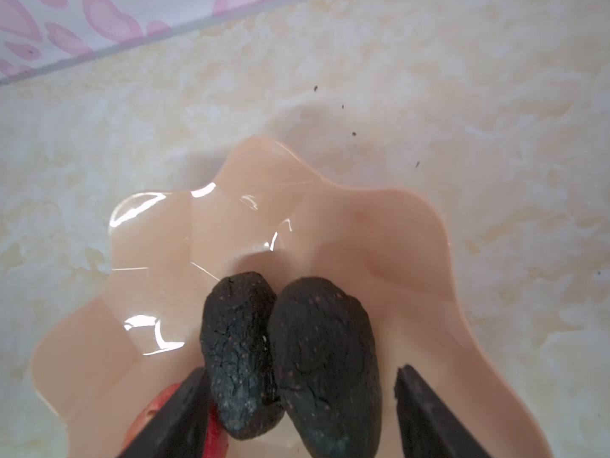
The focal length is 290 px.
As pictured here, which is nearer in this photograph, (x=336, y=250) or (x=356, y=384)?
(x=356, y=384)

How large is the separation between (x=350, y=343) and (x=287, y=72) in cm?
21.9

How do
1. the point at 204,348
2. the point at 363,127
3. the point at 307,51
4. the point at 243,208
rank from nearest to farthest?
1. the point at 204,348
2. the point at 243,208
3. the point at 363,127
4. the point at 307,51

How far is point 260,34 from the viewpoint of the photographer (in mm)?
270

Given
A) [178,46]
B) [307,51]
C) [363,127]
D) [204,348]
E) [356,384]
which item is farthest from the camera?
[178,46]

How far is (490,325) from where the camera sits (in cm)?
17.2

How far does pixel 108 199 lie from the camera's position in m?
0.274

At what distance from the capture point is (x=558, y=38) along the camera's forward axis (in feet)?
0.649

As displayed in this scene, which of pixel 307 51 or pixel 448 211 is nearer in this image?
pixel 448 211

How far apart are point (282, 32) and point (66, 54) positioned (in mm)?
315

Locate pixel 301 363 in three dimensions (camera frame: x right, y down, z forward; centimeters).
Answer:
(-0.2, 5.7, 13.1)

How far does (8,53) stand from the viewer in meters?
0.367

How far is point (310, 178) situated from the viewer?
0.539 ft

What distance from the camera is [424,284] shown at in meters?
0.142

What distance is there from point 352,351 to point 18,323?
32.6 cm

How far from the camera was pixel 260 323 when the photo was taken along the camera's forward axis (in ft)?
0.517

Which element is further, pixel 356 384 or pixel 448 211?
pixel 448 211

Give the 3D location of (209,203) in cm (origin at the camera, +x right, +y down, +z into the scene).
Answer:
(-6.3, -1.6, 18.6)

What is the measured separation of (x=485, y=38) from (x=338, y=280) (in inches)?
7.91

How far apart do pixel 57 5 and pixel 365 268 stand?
1.403ft

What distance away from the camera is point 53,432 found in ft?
0.766

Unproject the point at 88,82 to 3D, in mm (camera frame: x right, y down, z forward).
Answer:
(-253, -160, 324)

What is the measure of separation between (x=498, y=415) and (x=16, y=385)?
1.202 feet
